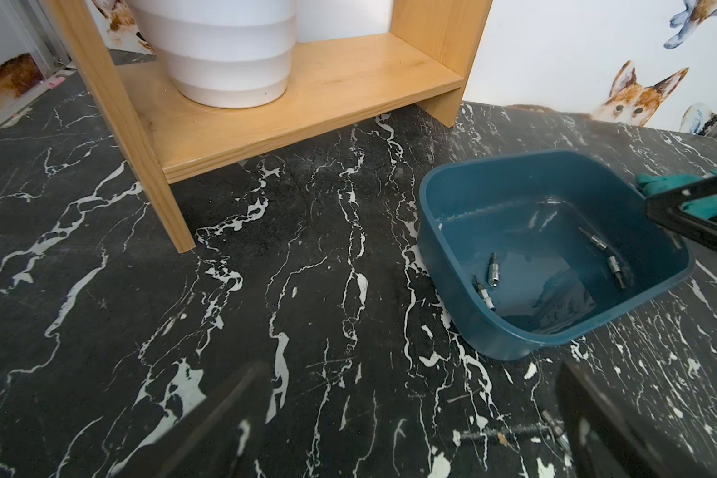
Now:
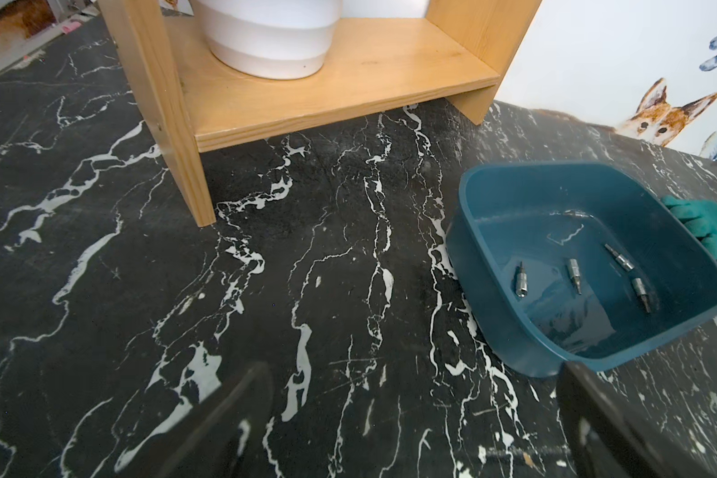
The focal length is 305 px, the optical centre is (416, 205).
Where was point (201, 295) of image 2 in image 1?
[183, 316]
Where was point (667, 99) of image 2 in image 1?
[637, 80]
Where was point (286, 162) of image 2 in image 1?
[261, 184]
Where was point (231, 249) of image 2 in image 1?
[211, 270]
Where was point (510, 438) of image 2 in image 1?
[484, 420]
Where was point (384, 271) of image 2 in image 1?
[358, 275]
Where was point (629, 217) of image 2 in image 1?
[599, 199]
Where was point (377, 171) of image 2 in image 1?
[351, 182]
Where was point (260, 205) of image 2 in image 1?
[237, 227]
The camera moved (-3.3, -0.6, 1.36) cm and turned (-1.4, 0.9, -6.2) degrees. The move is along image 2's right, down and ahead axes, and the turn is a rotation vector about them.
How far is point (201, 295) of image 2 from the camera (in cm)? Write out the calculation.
In image 1: (183, 316)
Lens distortion: small
With the camera's turn undone = (183, 316) rotated by (1.4, -0.9, 6.2) degrees = (167, 283)
Shift in x = 167 - 201 = -34 px
Pixels from centre = 167 - 416 = -249 px
Depth = (focal length * move right - pixels from centre * move ahead) / shift = (305 * (-3.3) - (-249) * 1.36) / (-34) = (-1006.5 - (-338.64)) / (-34) = -667.86 / (-34) = 19.6 cm
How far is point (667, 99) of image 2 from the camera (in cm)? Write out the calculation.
In image 1: (637, 80)
Lens distortion: small, but non-square pixels can throw off triangulation
Depth by eye: about 56.4 cm
